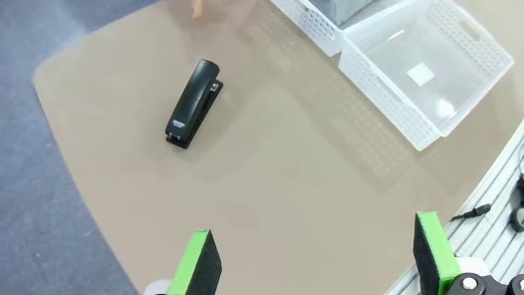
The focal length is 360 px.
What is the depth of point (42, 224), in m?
1.20
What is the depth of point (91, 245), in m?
1.20
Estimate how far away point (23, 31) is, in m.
1.65
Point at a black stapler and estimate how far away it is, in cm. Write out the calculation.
Position in the image: (202, 89)
Edge pixels: (173, 144), (215, 65)
Size in pixels = √((215 - 173)² + (144 - 65)²) = 89 px
True size ≈ 12.1 cm
Distance = focal length × true size / size in pixels = 360 × 12.1 / 89 = 48.9 cm
